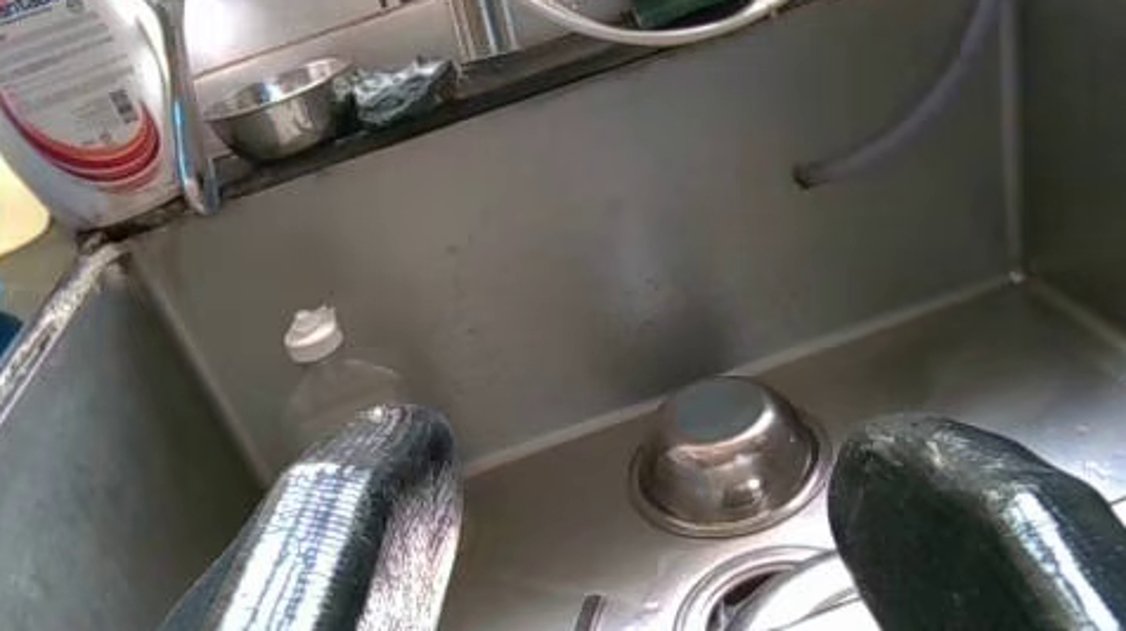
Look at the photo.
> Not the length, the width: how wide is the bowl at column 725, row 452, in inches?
4.3 in wide.
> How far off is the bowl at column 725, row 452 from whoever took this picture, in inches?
Roughly 21.0 in from the viewpoint.
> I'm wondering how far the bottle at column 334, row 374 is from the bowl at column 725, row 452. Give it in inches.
Around 8.6 in, point to point.
